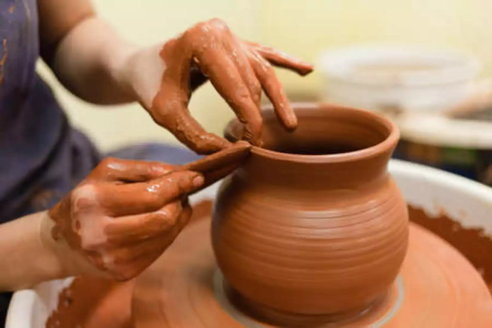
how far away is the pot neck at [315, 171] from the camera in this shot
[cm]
Roughly 66.6 cm.
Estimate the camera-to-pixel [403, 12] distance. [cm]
Roughly 169.0 cm.
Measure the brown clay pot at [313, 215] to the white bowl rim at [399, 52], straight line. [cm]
Roughly 91.4 cm.
